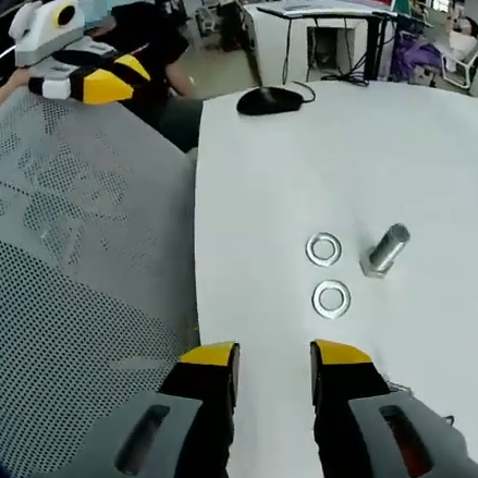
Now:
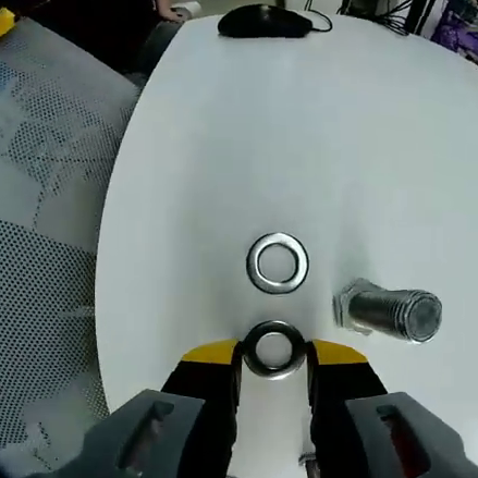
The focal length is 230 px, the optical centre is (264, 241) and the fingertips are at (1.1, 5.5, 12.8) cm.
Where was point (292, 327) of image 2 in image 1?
[339, 282]
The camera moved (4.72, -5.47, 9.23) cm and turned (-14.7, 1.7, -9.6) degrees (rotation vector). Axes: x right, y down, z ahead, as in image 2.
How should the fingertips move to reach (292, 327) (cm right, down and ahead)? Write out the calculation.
In image 1: (339, 282)
Lens distortion: small
Without the rotation = (339, 282) rotated by (14.7, -1.7, 9.6) degrees = (327, 234)
Disparity in y = 234 − 327 = -93 px
Pixels from centre = 234 − 241 = -7 px
Depth = (focal length × move down − pixels from centre × move ahead) ÷ disparity = (230 × (-5.47) − (-7) × 9.23) ÷ (-93) = (-1258.1 − (-64.61)) ÷ (-93) = -1193.49 ÷ (-93) = 12.8 cm
Right of the camera ≈ 1.7 cm
Down from the camera ≈ 5.1 cm
From the fingertips = (right, down, depth) − fingertips = (1.7, 5.1, 12.8) − (1.1, 5.5, 12.8) = (0.6, -0.4, 0.0) cm
Between the fingers? yes
